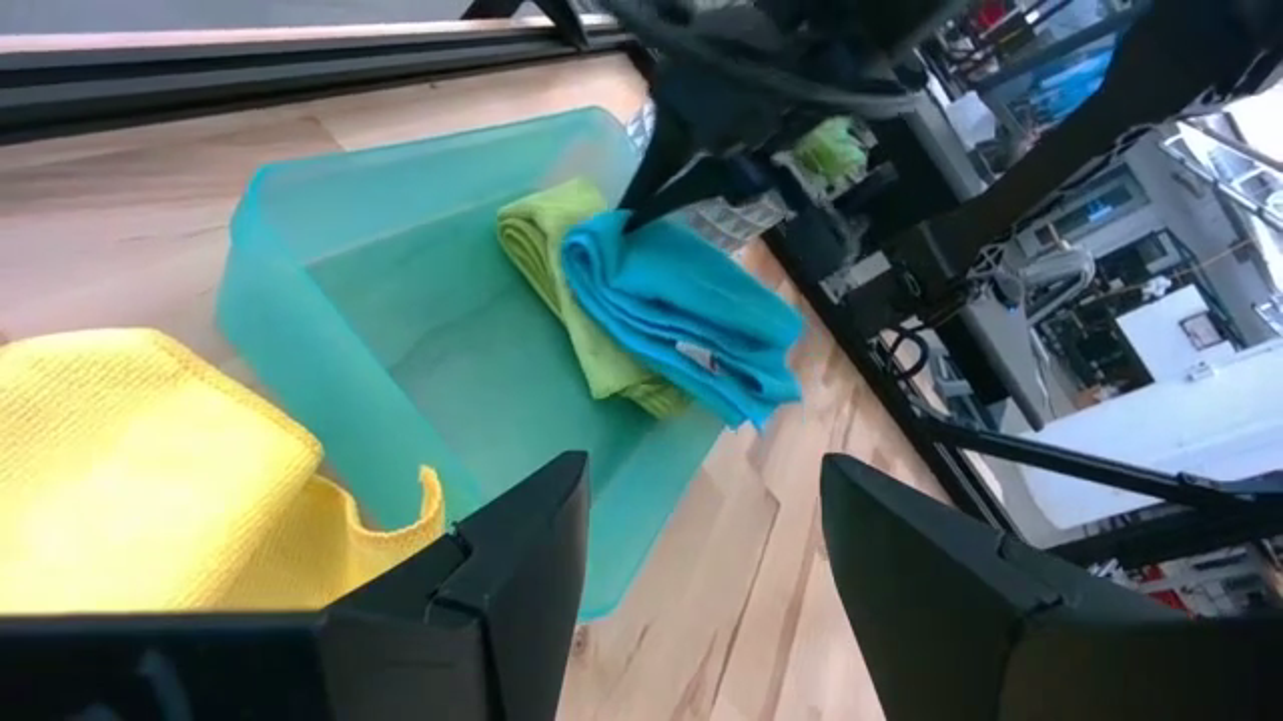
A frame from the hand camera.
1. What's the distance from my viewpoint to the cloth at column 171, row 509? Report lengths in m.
Roughly 0.176 m
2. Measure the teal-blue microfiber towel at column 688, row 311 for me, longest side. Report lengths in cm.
Roughly 15.2 cm
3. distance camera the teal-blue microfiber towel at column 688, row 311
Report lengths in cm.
Roughly 35.2 cm
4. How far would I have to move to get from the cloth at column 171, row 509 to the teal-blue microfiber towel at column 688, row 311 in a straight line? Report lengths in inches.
Roughly 9.6 in
